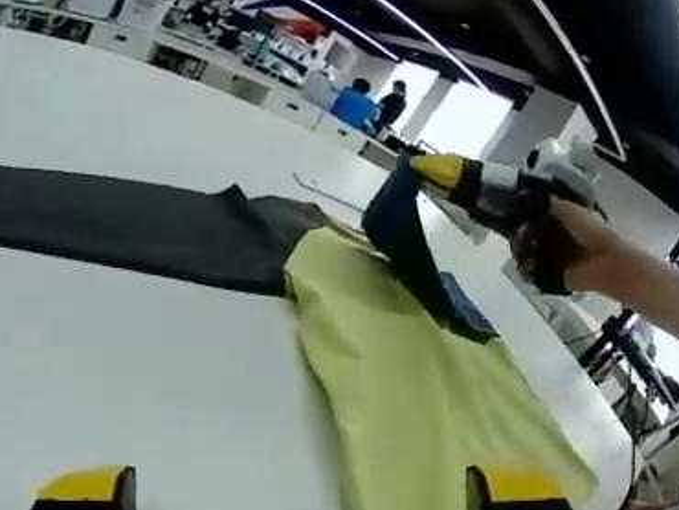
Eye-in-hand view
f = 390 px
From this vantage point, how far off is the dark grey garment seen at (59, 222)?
Roughly 202 mm
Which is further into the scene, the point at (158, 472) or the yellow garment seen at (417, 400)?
The yellow garment seen at (417, 400)
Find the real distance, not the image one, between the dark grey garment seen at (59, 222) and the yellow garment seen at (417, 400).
Roughly 274 mm
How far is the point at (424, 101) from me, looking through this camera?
Roughly 6215 mm
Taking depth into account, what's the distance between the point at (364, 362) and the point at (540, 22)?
Roughly 4118 mm
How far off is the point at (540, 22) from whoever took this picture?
Roughly 2926 mm
